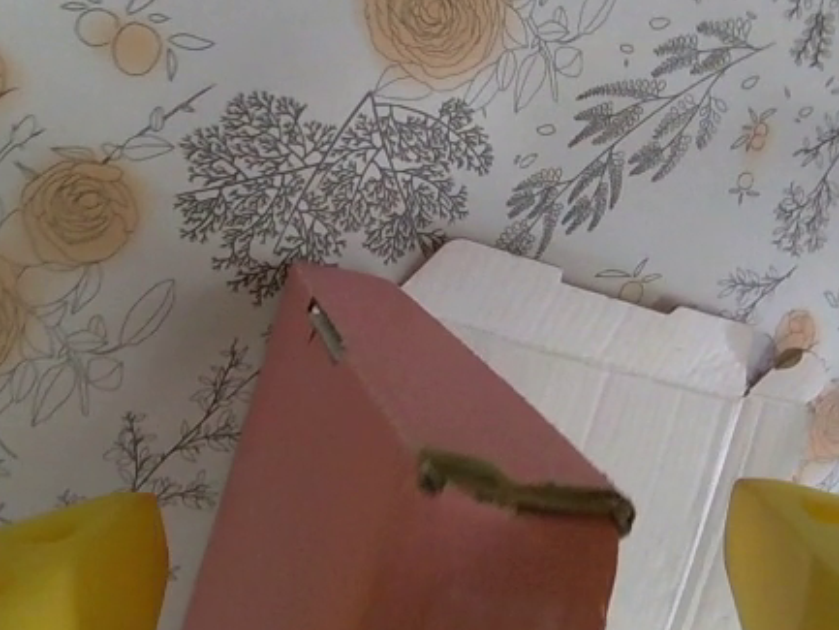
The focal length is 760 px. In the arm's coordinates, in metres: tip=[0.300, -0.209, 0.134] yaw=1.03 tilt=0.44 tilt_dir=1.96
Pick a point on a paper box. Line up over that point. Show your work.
Paper box: pixel (357, 588)
Going straight down, the gripper lands at: (441, 521)
Error right in the image ~ -0.011 m
Error up in the image ~ -0.002 m
Image right, in the arm's axes = (cos(yaw), sin(yaw)) = (cos(1.03), sin(1.03)) = (0.515, 0.857)
Image up, in the arm's axes = (-sin(yaw), cos(yaw)) = (-0.857, 0.515)
Move = error right * image right + error up * image up = -0.011 * (0.515, 0.857) + (-0.002) * (-0.857, 0.515) = (-0.004, -0.010) m
Target = tip + move = (0.300, -0.209) + (-0.004, -0.010) = (0.296, -0.219) m
Length of the move = sqrt((-0.004)**2 + (-0.010)**2) = 0.011 m
Already lined up (within 0.02 m)? 0.011 < 0.02, so yes
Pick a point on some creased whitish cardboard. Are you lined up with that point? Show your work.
Creased whitish cardboard: pixel (642, 384)
Going straight down, the gripper lands at: (441, 521)
Error right in the image ~ 0.102 m
Error up in the image ~ -0.025 m (as if seen from straight overhead; perspective puts the point's pixel above the landing spot)
Image right, in the arm's axes = (cos(yaw), sin(yaw)) = (cos(1.03), sin(1.03)) = (0.515, 0.857)
Image up, in the arm's axes = (-sin(yaw), cos(yaw)) = (-0.857, 0.515)
Move = error right * image right + error up * image up = 0.102 * (0.515, 0.857) + (-0.025) * (-0.857, 0.515) = (0.074, 0.075) m
Target = tip + move = (0.300, -0.209) + (0.074, 0.075) = (0.374, -0.134) m
Length of the move = sqrt(0.074**2 + 0.075**2) = 0.105 m
Lined up (within 0.02 m)? 0.105 >= 0.02, so no
